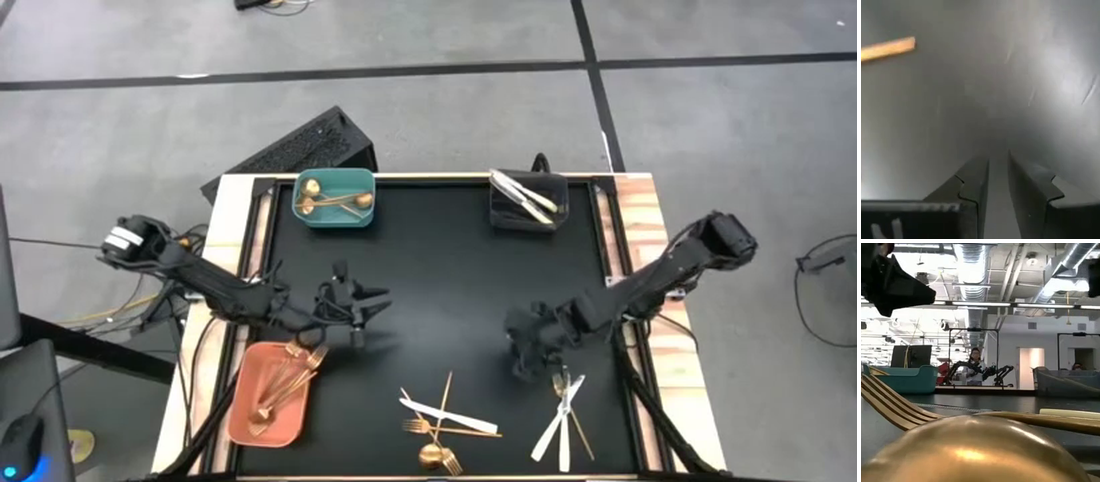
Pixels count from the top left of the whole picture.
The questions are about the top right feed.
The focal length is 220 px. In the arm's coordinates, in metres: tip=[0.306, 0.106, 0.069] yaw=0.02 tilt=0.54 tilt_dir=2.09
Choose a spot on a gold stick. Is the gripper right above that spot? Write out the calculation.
Gold stick: at (869, 52)
Where the gripper would land: (1015, 151)
Offset right in the image ≈ -0.141 m
Offset up in the image ≈ 0.097 m
Image right, in the arm's axes = (cos(yaw), sin(yaw)) = (cos(0.02), sin(0.02)) = (1.000, 0.020)
Image up, in the arm's axes = (-sin(yaw), cos(yaw)) = (-0.020, 1.000)
Move = offset right * image right + offset up * image up = -0.141 * (1.000, 0.020) + 0.097 * (-0.020, 1.000) = (-0.143, 0.094) m
Goal = tip + move = (0.306, 0.106) + (-0.143, 0.094) = (0.163, 0.200) m
Length of the move = sqrt((-0.143)^2 + 0.094^2) = 0.171 m
Lined up (within 0.02 m)? 0.171 >= 0.02, so no
